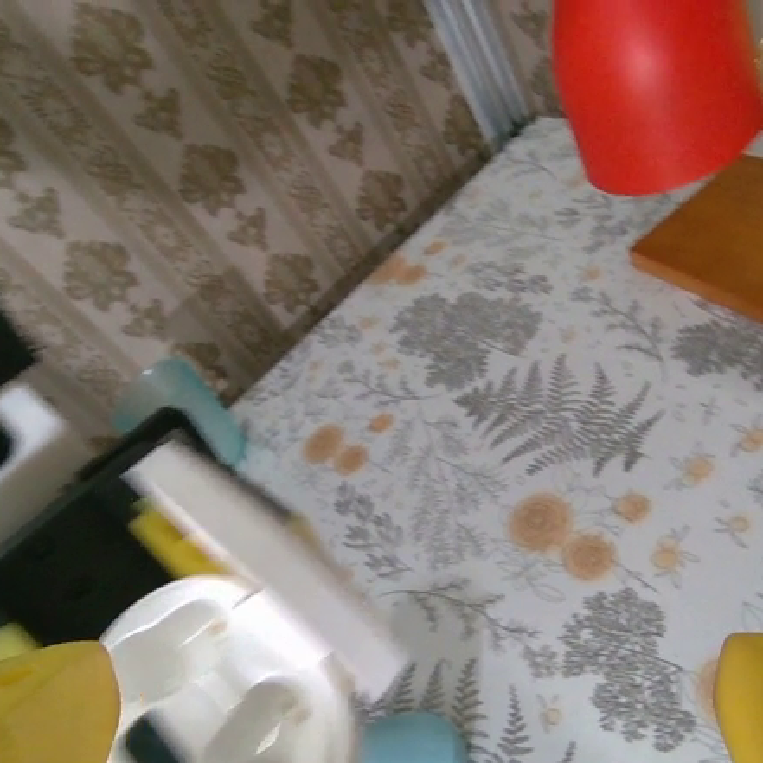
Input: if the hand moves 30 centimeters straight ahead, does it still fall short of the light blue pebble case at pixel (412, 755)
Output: No.
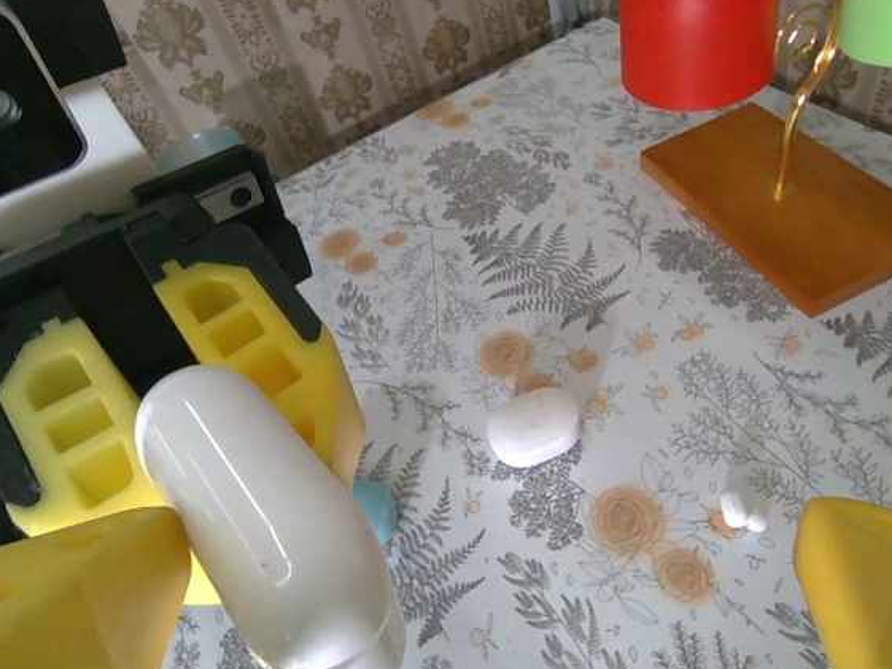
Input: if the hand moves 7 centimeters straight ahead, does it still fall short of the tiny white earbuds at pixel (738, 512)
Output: Yes.
